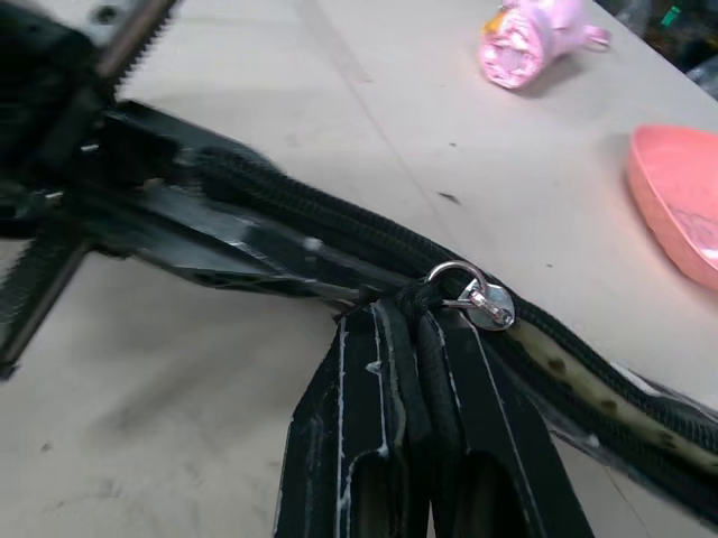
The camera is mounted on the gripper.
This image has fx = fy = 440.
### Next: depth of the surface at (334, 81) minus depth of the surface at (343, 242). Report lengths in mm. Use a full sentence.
Taking the surface at (343, 242) as the reference, the surface at (334, 81) is farther away by 213 millimetres.

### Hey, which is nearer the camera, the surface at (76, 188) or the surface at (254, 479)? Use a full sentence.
Looking at the surface at (76, 188) and the surface at (254, 479), the camera sits closer to the surface at (76, 188).

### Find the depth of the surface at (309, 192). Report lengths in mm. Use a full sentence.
The camera sees the surface at (309, 192) at a depth of 106 millimetres.

